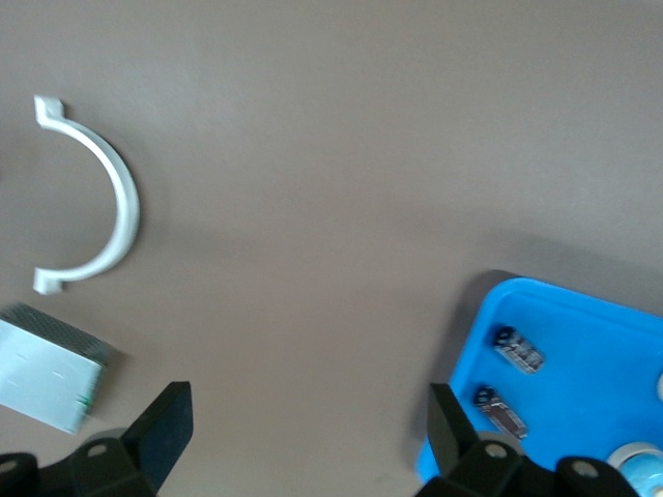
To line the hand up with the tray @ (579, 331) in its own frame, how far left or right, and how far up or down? Right 27.4 cm, then down 4.6 cm
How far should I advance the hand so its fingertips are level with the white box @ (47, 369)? 25.2 cm
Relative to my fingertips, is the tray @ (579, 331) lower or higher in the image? Higher
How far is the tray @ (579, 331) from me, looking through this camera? 43.0 cm
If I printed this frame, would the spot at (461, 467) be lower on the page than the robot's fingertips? Yep
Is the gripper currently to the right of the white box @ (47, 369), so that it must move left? Yep
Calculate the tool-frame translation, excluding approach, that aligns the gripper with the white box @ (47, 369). Left 29.6 cm, then down 8.4 cm
